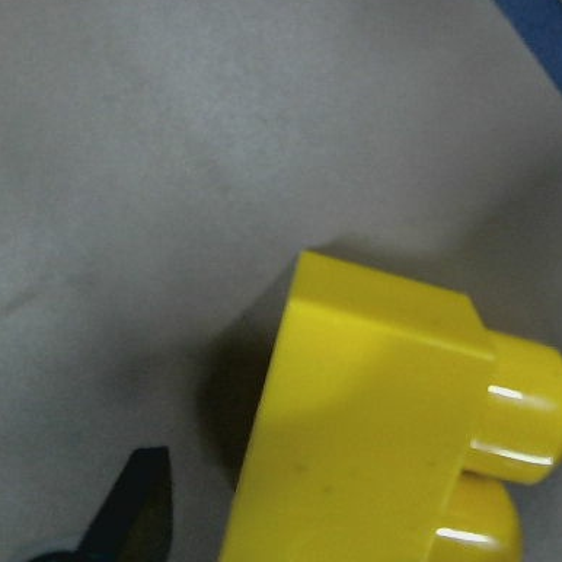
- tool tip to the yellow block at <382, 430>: 5 cm.
